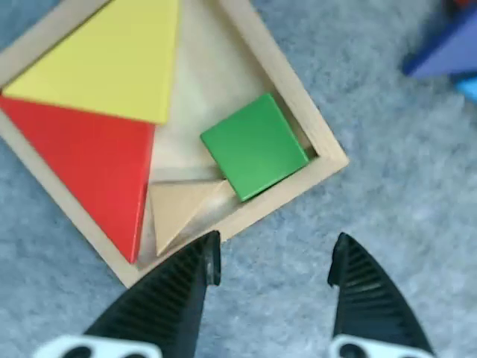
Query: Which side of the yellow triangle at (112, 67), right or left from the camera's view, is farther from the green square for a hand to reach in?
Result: left
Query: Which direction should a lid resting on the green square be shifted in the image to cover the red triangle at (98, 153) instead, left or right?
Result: left
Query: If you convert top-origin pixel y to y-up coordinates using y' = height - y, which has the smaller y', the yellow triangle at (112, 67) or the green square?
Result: the green square
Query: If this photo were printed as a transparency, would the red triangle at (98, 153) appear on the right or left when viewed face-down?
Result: right
